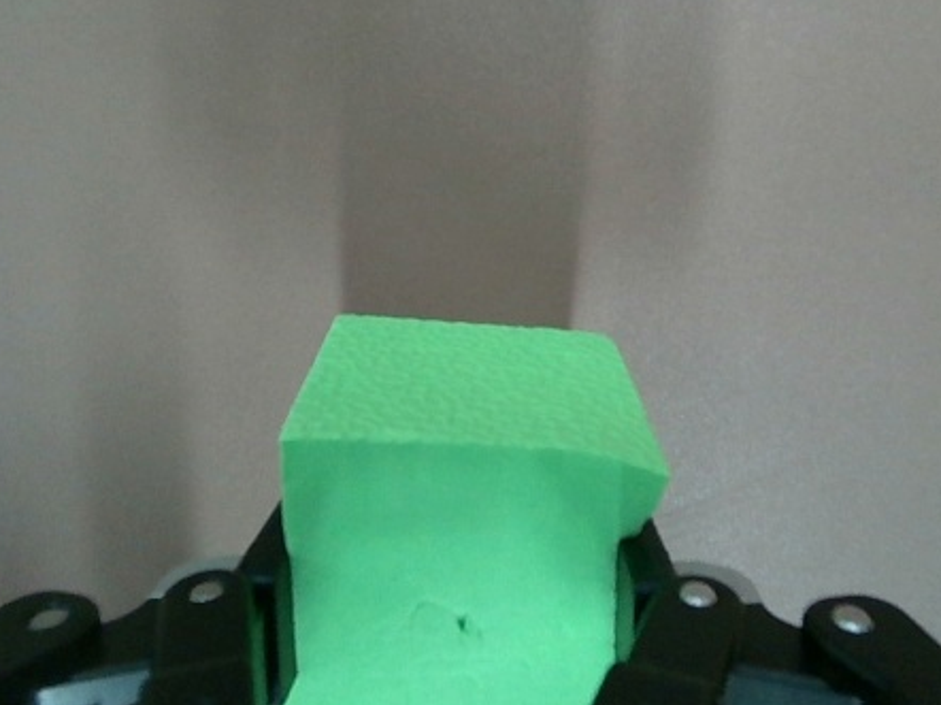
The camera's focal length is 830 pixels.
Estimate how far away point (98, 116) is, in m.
0.229
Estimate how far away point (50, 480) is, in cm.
24.7
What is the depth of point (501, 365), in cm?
15.5
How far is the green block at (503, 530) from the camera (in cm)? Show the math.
Real size ≈ 5.4 cm
Opposite edges: (288, 526), (631, 533)
Size in the image = √((631 - 288)² + (533 - 526)²) = 343 px
Depth = focal length · real size / size in the image = 830 · 5.4 / 343 = 13.1 cm
